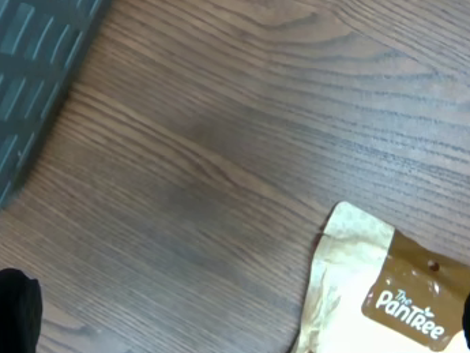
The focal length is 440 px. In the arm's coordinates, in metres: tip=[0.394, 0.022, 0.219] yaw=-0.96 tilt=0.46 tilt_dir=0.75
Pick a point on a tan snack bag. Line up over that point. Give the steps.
Tan snack bag: pixel (388, 289)
Spot straight below the gripper: (264, 188)
Offset right in the image ≈ 0.084 m
Offset up in the image ≈ -0.063 m
Image right, in the arm's axes = (cos(yaw), sin(yaw)) = (cos(-0.96), sin(-0.96)) = (0.574, -0.819)
Image up, in the arm's axes = (-sin(yaw), cos(yaw)) = (0.819, 0.574)
Move = offset right · image right + offset up · image up = 0.084 · (0.574, -0.819) + (-0.063) · (0.819, 0.574) = (-0.003, -0.105) m
Target = tip + move = (0.394, 0.022) + (-0.003, -0.105) = (0.391, -0.083) m
Distance to move = √((-0.003)² + (-0.105)²) = 0.105 m
Lined up before moving (within 0.02 m)? 0.105 ≥ 0.02, so no
